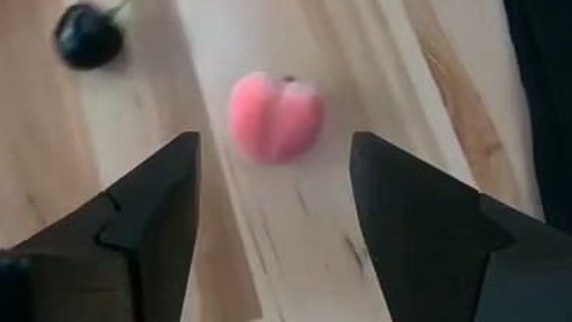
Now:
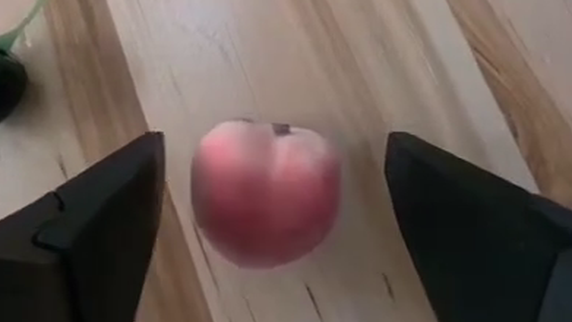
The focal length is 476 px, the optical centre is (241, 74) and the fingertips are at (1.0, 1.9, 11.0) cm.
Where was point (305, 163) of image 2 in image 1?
[301, 102]
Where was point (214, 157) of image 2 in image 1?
[243, 94]
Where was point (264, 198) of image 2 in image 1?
[273, 122]
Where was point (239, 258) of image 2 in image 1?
[254, 157]
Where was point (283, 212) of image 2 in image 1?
[284, 132]
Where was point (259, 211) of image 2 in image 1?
[269, 130]
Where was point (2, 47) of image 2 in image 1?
[109, 15]
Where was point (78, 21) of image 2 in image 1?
[155, 6]
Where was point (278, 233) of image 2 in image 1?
[280, 144]
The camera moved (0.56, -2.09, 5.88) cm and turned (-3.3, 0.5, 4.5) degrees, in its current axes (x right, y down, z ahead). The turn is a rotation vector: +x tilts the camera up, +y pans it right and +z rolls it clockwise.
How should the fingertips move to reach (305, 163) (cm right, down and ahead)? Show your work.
Same point in image 1: (301, 102)
Lens distortion: small
Without the rotation = (301, 102) rotated by (3.3, -0.5, -4.5) degrees = (298, 70)
Shift in y = 70 − 163 = -93 px
Pixels from centre = 70 − 74 = -4 px
Depth = (focal length × move down − pixels from centre × move ahead) ÷ shift = (476 × (-2.09) − (-4) × 5.88) ÷ (-93) = (-994.84 − (-23.52)) ÷ (-93) = -971.32 ÷ (-93) = 10.4 cm
Right of the camera = (x − centre x) × depth ÷ focal length = (305 − 241) × 10.4 ÷ 476 = 1.4 cm
Down from the camera = (y − centre y) × depth ÷ focal length = (163 − 74) × 10.4 ÷ 476 = 1.9 cm
From the fingertips = (right, down, depth) − fingertips = (1.4, 1.9, 10.4) − (1.0, 1.9, 11.0) = (0.4, 0.0, -0.6) cm
Would closing now pinch that exact spot? yes
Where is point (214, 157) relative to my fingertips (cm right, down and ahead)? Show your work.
Same point in image 1: (243, 94)
Lens distortion: small
Without the rotation = (243, 94) rotated by (3.3, -0.5, -4.5) degrees = (239, 67)
Shift in y = 67 − 157 = -90 px
Pixels from centre = 67 − 74 = -7 px
Depth = (focal length × move down − pixels from centre × move ahead) ÷ shift = (476 × (-2.09) − (-7) × 5.88) ÷ (-90) = (-994.84 − (-41.16)) ÷ (-90) = -953.68 ÷ (-90) = 10.6 cm
Right of the camera = (x − centre x) × depth ÷ focal length = (214 − 241) × 10.6 ÷ 476 = -0.6 cm
Down from the camera = (y − centre y) × depth ÷ focal length = (157 − 74) × 10.6 ÷ 476 = 1.8 cm
From the fingertips = (right, down, depth) − fingertips = (-0.6, 1.8, 10.6) − (1.0, 1.9, 11.0) = (-1.6, -0.1, -0.4) cm
Would closing now pinch that exact spot? yes
